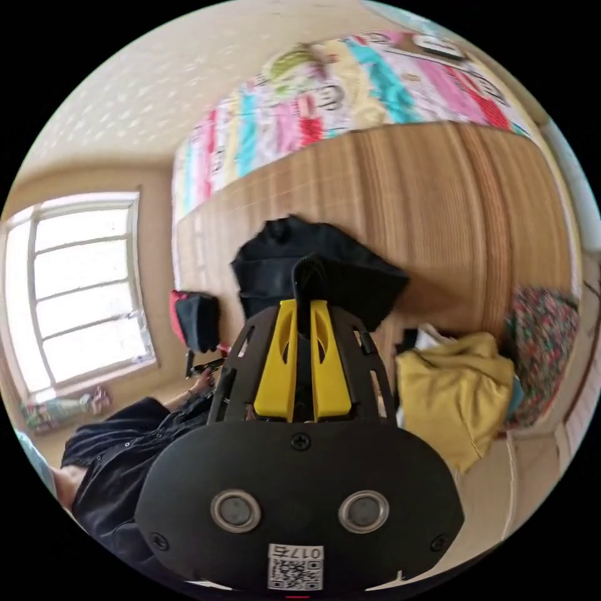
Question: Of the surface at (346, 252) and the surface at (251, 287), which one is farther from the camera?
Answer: The surface at (251, 287).

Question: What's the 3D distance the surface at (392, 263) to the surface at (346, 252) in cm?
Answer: About 11.7 centimetres.

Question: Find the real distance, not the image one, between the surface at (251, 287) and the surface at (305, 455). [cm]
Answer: About 64.0 centimetres.

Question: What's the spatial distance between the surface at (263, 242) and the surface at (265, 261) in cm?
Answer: About 6.8 centimetres.

